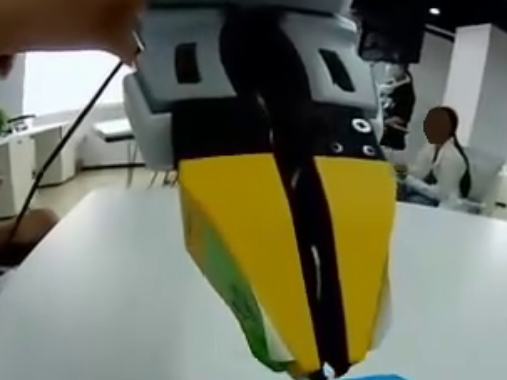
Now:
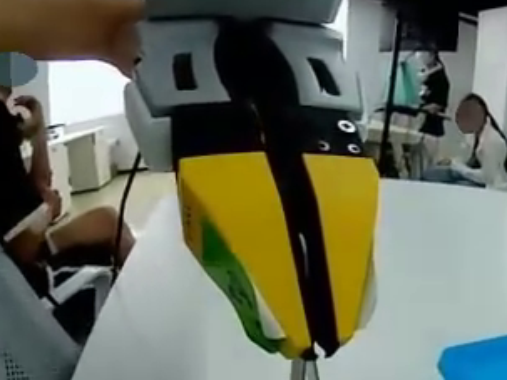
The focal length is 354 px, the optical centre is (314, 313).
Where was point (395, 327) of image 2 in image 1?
[214, 356]
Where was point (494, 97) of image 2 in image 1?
[464, 114]
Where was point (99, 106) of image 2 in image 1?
[70, 99]
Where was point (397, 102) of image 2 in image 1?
hidden
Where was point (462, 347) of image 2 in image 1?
out of view
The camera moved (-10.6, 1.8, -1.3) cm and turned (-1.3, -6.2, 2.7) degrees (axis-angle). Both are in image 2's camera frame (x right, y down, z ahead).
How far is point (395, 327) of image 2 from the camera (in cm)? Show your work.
Match in image 1: (214, 356)
Lens distortion: small
Without the rotation = (214, 356) rotated by (1.3, 6.2, -2.7) degrees = (256, 351)
Shift in x = 256 − 395 = -139 px
Pixels from centre = 256 − 314 = -58 px
Depth = (focal length × move right − pixels from centre × move ahead) ÷ shift = (354 × (-10.6) − (-58) × (-1.3)) ÷ (-139) = (-3752.4 − 75.4) ÷ (-139) = -3827.8 ÷ (-139) = 27.5 cm
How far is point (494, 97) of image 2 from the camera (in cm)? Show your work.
Match in image 1: (464, 114)
Lens distortion: too large to triangulate
Depth ≈ 315.3 cm
